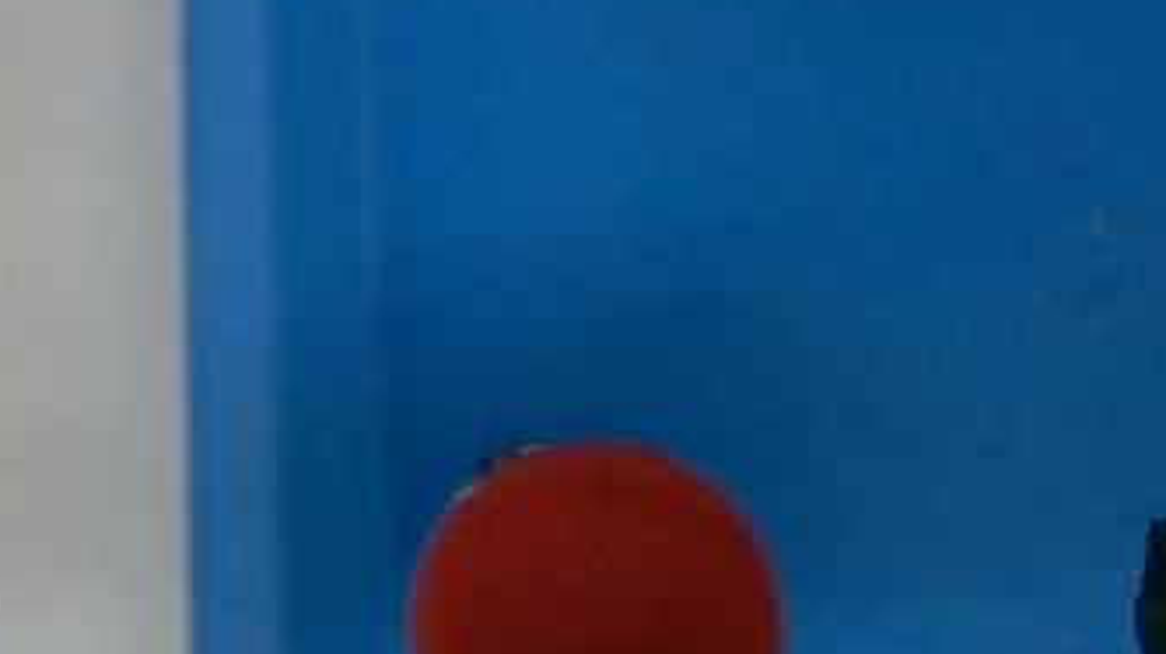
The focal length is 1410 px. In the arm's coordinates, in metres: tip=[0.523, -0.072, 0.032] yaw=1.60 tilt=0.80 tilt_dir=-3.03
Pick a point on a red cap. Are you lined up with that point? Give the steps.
Red cap: pixel (593, 627)
Where the gripper would land if lowered straight down: (581, 594)
Offset right in the picture ~ 0.001 m
Offset up in the picture ~ -0.003 m
Picture right, in the arm's axes = (cos(yaw), sin(yaw)) = (cos(1.60), sin(1.60)) = (-0.029, 1.000)
Picture up, in the arm's axes = (-sin(yaw), cos(yaw)) = (-1.000, -0.029)
Move = offset right * picture right + offset up * picture up = 0.001 * (-0.029, 1.000) + (-0.003) * (-1.000, -0.029) = (0.003, 0.001) m
New position = tip + move = (0.523, -0.072) + (0.003, 0.001) = (0.526, -0.071) m
Distance to move = sqrt(0.003**2 + 0.001**2) = 0.003 m
Lined up (within 0.02 m)? 0.003 < 0.02, so yes
